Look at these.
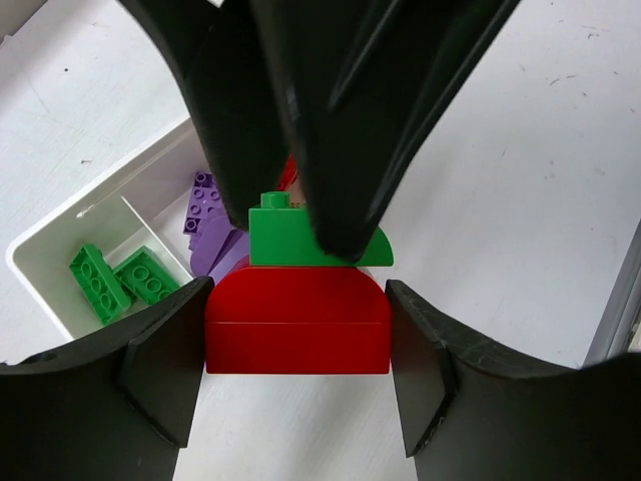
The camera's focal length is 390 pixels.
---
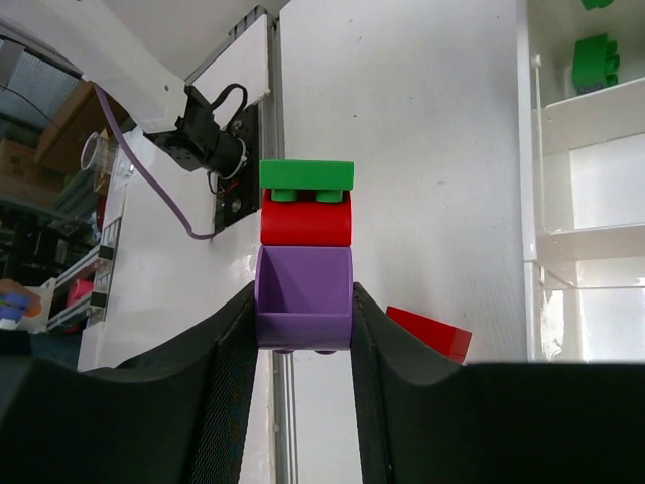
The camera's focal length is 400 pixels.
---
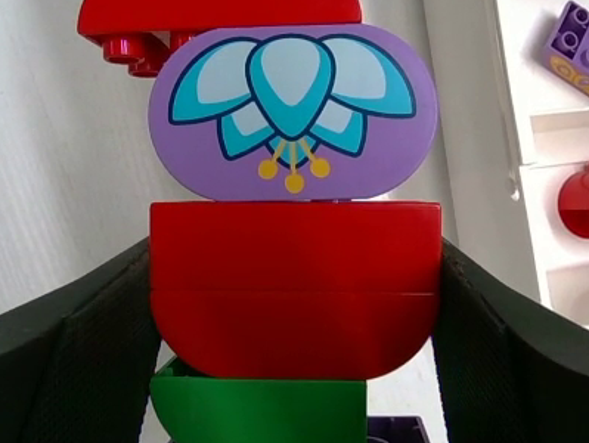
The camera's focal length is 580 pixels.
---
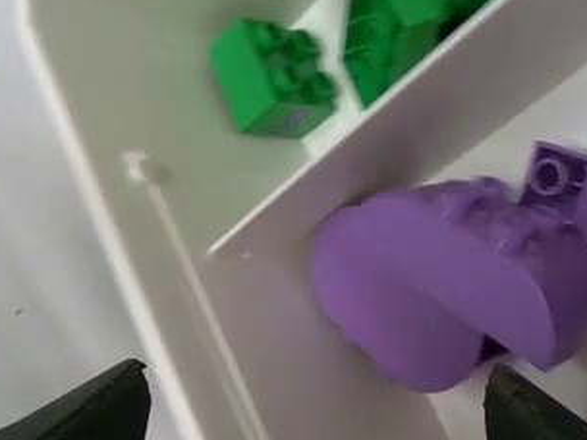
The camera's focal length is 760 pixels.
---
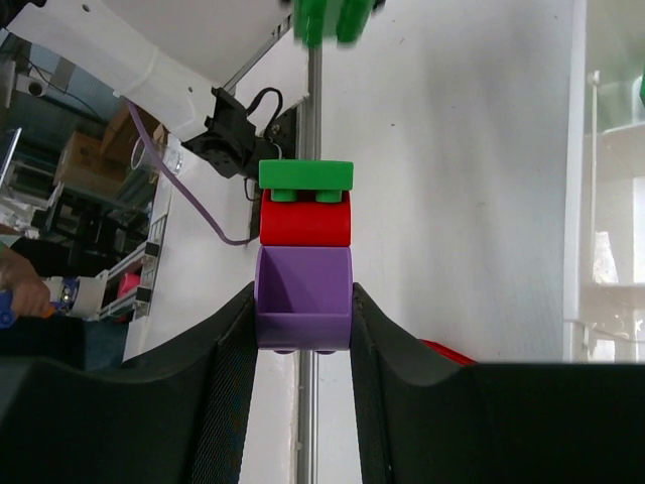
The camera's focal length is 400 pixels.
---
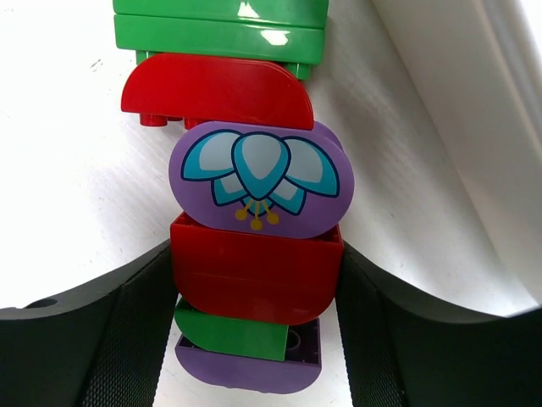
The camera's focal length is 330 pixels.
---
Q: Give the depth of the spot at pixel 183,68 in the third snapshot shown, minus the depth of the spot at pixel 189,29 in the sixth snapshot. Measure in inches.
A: 0.9
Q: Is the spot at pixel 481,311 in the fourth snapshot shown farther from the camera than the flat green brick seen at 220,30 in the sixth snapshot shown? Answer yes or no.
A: Yes.
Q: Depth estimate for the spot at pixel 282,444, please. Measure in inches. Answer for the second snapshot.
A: 16.2
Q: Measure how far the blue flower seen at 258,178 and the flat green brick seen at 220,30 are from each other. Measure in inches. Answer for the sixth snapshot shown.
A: 1.8
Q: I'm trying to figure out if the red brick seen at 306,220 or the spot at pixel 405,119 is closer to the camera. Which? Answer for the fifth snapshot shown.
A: red brick seen at 306,220
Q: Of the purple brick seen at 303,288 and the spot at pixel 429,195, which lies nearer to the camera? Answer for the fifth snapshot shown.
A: purple brick seen at 303,288
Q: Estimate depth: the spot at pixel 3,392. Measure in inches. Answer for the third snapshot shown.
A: 2.9
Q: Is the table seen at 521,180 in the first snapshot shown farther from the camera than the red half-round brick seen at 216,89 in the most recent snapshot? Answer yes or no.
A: Yes.
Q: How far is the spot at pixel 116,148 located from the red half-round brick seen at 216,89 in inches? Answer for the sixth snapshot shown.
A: 2.8
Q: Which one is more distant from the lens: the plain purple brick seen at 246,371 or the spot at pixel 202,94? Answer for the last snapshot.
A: plain purple brick seen at 246,371
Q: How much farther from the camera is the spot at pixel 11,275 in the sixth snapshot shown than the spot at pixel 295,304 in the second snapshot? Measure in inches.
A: 1.8
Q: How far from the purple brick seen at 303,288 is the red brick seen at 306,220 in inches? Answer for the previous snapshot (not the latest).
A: 0.9
